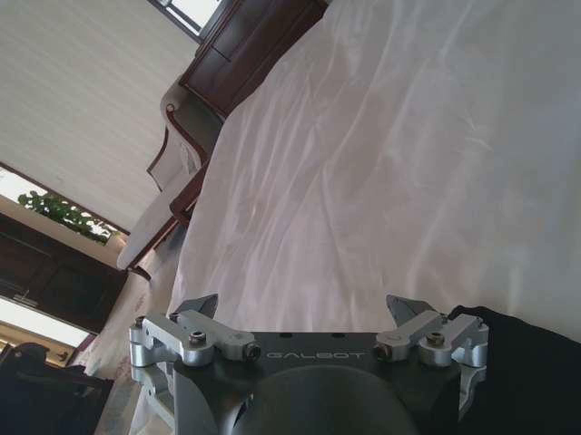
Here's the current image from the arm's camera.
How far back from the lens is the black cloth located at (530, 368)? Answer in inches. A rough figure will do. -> 8
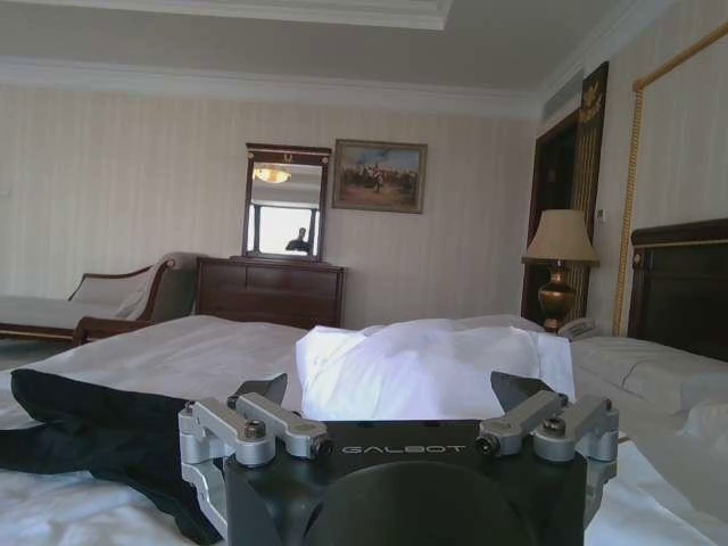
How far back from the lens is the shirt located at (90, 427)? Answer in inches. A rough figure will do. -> 27
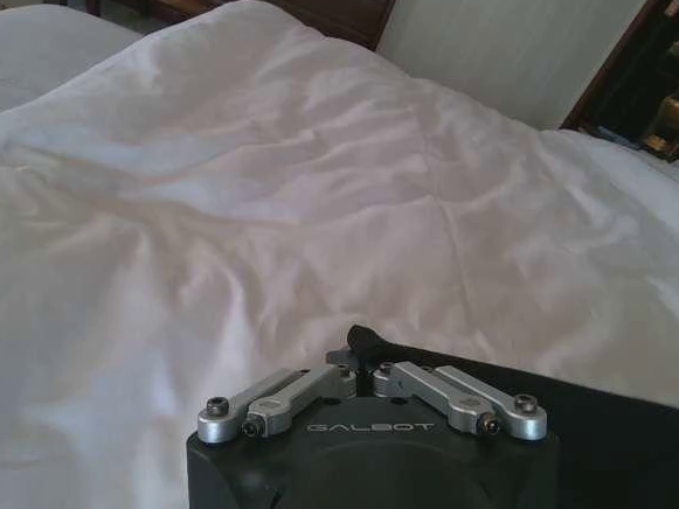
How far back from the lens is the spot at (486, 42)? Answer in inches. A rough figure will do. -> 124
